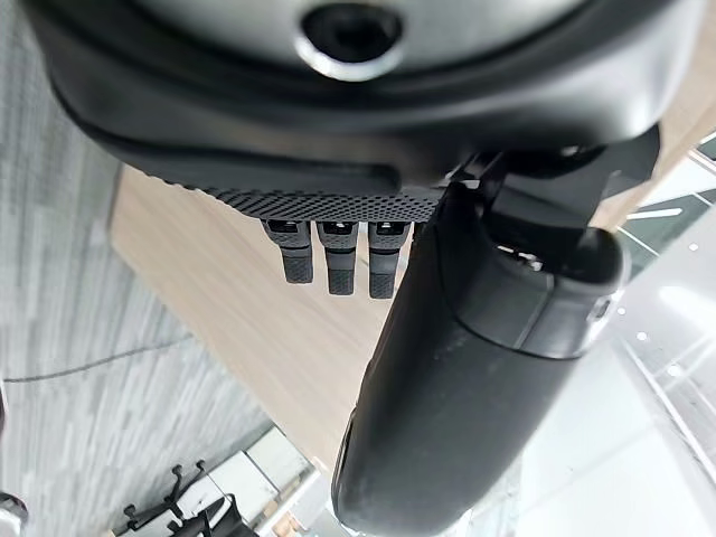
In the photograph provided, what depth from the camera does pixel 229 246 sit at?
2.131 ft

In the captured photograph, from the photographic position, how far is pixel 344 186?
63 mm

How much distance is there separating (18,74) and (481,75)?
2.890ft

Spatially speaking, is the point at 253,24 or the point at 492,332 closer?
the point at 253,24

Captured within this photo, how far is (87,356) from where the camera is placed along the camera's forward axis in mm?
1151

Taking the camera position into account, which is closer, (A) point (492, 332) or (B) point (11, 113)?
(A) point (492, 332)

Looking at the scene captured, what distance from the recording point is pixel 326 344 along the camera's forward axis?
0.593 m

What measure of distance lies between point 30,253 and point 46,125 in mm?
323

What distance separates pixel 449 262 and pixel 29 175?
0.972 m

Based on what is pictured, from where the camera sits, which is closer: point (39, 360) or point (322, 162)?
point (322, 162)

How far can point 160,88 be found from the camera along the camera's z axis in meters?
0.043

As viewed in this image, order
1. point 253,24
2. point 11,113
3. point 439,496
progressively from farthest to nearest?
1. point 11,113
2. point 439,496
3. point 253,24

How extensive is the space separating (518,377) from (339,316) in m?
0.509

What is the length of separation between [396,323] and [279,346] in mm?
616

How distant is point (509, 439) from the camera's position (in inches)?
2.89

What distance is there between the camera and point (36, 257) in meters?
0.812

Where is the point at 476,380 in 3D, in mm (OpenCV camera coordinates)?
(20, 19, 66)

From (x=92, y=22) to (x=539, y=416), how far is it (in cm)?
9.4

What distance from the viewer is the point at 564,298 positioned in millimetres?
57

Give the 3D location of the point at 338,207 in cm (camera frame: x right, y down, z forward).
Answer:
(-1.0, -2.2, 9.8)

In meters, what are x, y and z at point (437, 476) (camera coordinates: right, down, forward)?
(0.016, 0.047, 0.083)

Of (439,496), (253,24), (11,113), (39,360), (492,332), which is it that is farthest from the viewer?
(39,360)

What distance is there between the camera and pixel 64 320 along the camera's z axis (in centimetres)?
98.6
